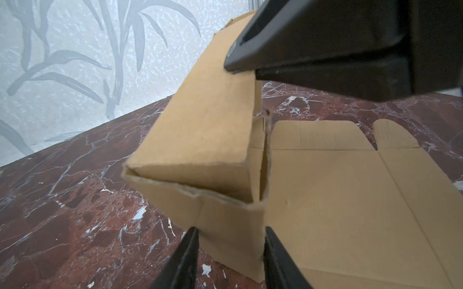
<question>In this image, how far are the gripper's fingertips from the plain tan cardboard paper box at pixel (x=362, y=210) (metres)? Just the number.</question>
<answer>0.176</answer>
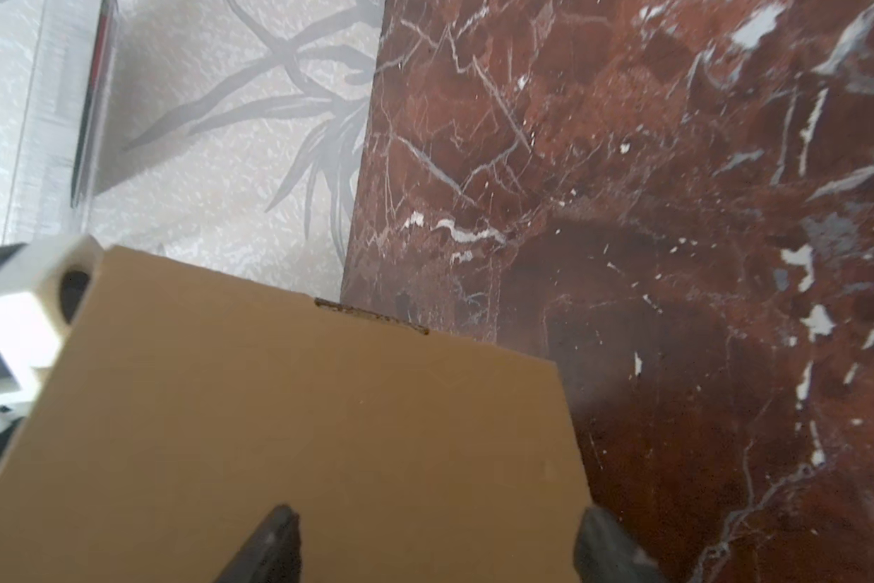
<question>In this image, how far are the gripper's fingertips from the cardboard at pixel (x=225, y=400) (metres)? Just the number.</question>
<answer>0.058</answer>
